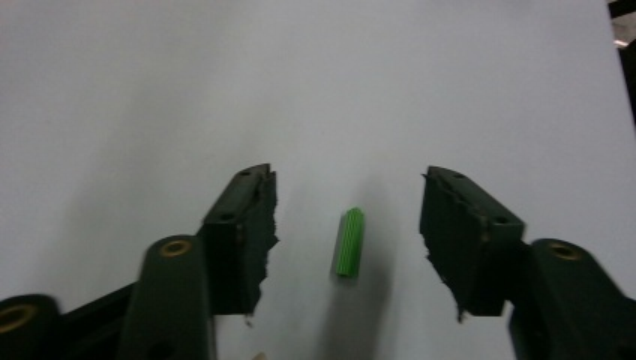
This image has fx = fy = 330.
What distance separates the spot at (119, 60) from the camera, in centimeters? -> About 14.1cm
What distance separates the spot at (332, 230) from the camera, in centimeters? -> About 12.4cm
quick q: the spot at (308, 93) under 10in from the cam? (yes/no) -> Yes
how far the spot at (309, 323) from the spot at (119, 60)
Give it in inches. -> About 5.3in
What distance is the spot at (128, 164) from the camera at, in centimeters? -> About 12.3cm
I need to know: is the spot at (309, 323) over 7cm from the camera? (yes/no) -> Yes
